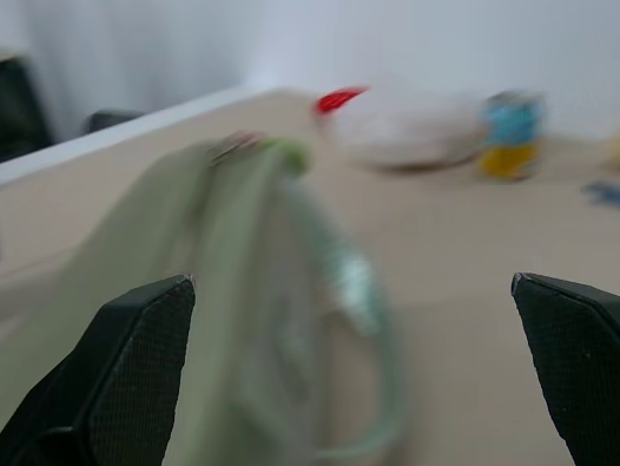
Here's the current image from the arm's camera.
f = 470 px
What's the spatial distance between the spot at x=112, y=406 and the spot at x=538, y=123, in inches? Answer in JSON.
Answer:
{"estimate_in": 21.6}
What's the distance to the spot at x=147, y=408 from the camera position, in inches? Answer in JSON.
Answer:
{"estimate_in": 2.9}
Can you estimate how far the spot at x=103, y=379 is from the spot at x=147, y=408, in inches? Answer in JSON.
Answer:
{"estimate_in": 0.6}
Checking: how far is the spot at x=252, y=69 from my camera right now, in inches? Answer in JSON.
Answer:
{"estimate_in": 37.7}
